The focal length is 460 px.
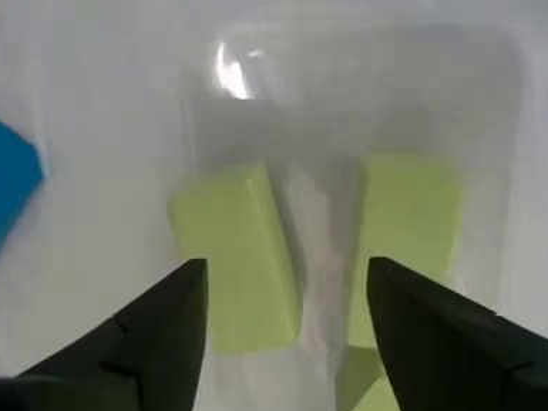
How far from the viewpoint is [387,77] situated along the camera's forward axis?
16.8 centimetres

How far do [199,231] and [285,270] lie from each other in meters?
0.04

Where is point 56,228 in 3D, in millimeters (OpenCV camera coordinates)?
(-95, 10, 197)

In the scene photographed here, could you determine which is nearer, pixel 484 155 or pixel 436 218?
pixel 436 218

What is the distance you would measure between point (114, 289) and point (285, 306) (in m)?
0.09

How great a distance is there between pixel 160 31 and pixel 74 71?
38 mm

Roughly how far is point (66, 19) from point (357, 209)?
0.427 feet

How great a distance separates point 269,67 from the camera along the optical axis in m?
0.17

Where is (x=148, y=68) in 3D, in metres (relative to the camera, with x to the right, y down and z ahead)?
(-0.048, -0.052, 0.175)

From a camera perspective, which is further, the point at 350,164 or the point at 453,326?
the point at 350,164

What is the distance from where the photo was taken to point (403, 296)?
9.1cm

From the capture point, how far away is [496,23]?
0.525 feet

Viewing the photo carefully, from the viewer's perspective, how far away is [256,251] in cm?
15.4

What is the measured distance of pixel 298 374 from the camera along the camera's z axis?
20.6 cm

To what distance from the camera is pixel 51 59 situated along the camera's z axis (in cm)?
17.7

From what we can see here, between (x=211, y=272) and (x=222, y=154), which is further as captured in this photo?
(x=222, y=154)

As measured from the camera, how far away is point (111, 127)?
0.18 m
